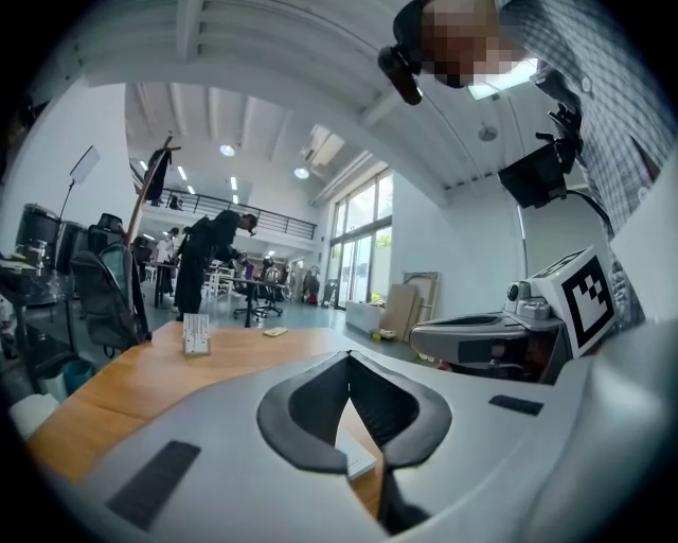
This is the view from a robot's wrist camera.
**Distance of the spot at [402, 224] from the lens, in m? Round it.**
About 3.3m

**how much behind the spot at [268, 335] is the spot at [292, 170]
[m] Round it.**
About 4.6m

**Checking: how far is the spot at [250, 248] from the spot at [292, 170], in m? Round it.**
About 3.4m

**Distance of the spot at [273, 149] from the lens, in m? Round it.**
About 4.3m

**Depth of the spot at [273, 174] from the viewer, in m? Round it.**
About 5.2m

